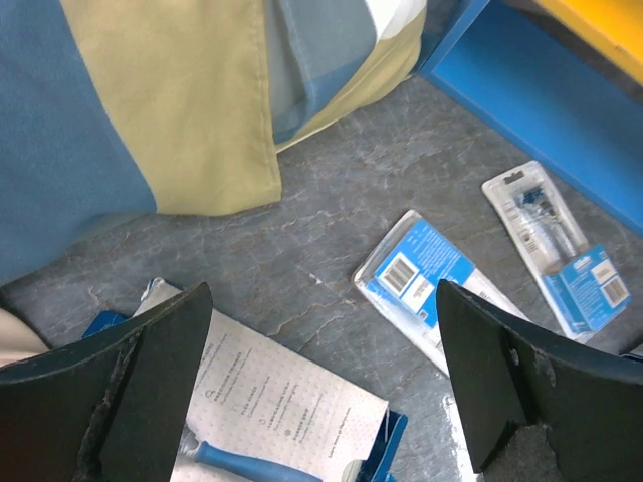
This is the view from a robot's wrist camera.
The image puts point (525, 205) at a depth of 43.3 cm.
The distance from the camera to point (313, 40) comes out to 22.3 cm.
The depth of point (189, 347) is 12.5 cm.
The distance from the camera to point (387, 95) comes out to 42.6 cm.
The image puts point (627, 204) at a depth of 48.8 cm.
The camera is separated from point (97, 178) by 20.5 cm.
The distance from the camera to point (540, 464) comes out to 7.8 cm.
